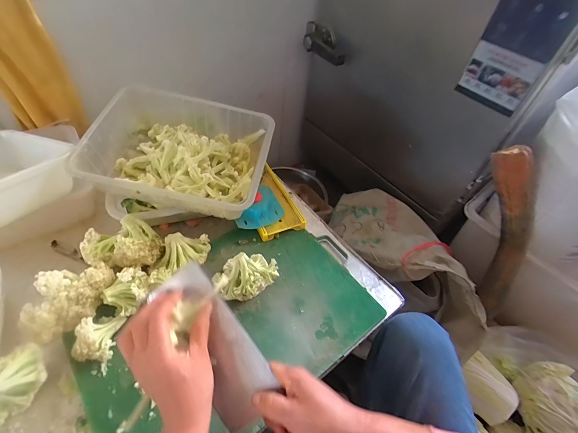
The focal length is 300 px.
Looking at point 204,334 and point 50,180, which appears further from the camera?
point 50,180

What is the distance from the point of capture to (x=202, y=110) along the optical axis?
0.650 metres

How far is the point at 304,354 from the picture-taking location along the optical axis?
492 mm

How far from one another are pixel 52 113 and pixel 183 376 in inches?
26.07

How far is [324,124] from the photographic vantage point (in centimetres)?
116.0

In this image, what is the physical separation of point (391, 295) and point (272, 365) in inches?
11.95

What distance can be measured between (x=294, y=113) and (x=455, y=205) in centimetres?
66.1

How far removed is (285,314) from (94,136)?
0.472m

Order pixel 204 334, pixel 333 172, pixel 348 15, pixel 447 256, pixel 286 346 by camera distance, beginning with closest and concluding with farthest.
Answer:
pixel 204 334 → pixel 286 346 → pixel 447 256 → pixel 348 15 → pixel 333 172

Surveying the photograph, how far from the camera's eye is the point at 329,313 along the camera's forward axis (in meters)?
0.539

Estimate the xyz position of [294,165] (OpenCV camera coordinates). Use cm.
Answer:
(2.2, -21.2, 127.4)

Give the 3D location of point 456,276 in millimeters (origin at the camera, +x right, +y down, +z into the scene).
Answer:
(359, 129, 655)

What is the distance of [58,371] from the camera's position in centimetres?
46.9

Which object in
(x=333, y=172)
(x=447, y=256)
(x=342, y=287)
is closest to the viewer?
(x=342, y=287)

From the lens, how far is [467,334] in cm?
69.7

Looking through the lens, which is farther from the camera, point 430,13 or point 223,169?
point 430,13

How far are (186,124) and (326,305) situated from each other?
1.600 feet

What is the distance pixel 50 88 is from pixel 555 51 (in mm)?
980

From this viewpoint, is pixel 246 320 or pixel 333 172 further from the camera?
pixel 333 172

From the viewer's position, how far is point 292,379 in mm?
359

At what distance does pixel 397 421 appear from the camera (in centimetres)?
34.6

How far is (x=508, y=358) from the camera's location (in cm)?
75.8

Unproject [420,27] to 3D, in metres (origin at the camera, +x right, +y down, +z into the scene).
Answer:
(0.356, -0.510, 0.823)
